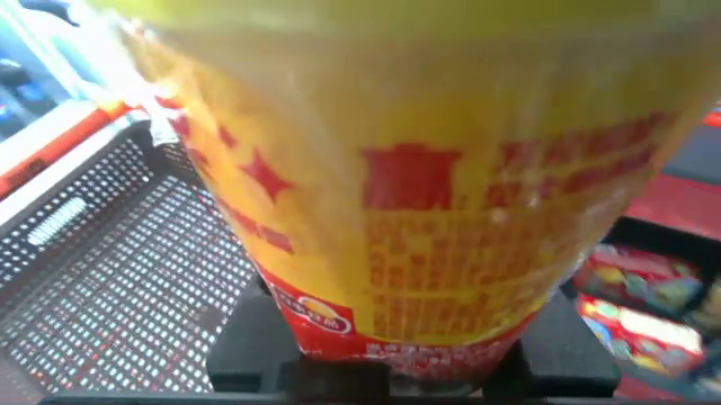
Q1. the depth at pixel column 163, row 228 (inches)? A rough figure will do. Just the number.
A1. 19

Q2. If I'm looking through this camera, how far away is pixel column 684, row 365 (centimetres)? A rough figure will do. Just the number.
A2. 51

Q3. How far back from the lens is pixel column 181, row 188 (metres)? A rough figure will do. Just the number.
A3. 0.53

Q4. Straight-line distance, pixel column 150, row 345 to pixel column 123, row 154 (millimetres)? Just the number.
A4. 276

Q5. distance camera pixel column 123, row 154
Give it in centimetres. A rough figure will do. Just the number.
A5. 51

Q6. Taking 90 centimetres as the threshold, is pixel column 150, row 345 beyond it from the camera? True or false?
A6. false

